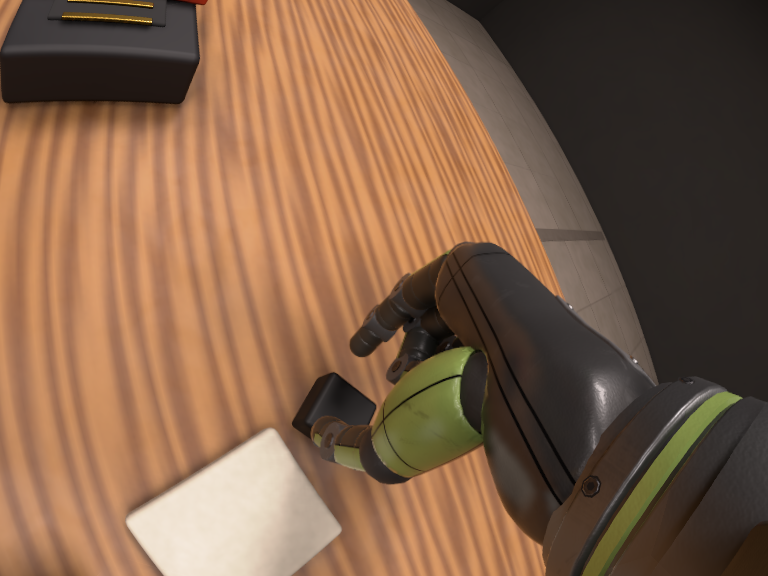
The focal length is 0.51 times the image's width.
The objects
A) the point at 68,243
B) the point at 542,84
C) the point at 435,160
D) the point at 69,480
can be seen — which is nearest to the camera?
the point at 69,480

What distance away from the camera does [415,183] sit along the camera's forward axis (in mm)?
357

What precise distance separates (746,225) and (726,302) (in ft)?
2.623

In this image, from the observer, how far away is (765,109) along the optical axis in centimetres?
228.1

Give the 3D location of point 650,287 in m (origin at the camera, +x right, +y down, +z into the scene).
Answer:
(2.826, -0.005, 3.537)

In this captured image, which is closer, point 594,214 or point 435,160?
point 435,160

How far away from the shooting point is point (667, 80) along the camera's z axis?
3.008 m

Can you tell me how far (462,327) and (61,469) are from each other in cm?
17.8

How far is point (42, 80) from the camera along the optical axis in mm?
145

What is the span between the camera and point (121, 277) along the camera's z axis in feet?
0.560

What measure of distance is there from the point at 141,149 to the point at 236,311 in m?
0.118

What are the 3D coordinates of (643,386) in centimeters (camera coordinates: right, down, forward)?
(5.7, 2.2, 7.2)

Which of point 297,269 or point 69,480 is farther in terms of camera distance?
point 297,269

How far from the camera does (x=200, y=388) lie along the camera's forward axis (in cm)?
17.8

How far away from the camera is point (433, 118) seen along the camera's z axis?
436mm

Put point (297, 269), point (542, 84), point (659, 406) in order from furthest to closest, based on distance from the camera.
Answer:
point (542, 84), point (297, 269), point (659, 406)

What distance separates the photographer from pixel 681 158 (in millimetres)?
3091

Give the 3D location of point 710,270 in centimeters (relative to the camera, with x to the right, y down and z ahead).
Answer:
(328.1, -17.6, 302.3)

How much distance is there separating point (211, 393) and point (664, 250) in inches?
173.59

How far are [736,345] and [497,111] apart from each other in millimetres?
3349

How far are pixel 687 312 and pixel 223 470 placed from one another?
4458mm

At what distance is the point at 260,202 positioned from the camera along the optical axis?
0.796 ft

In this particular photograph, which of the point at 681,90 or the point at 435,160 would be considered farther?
the point at 681,90
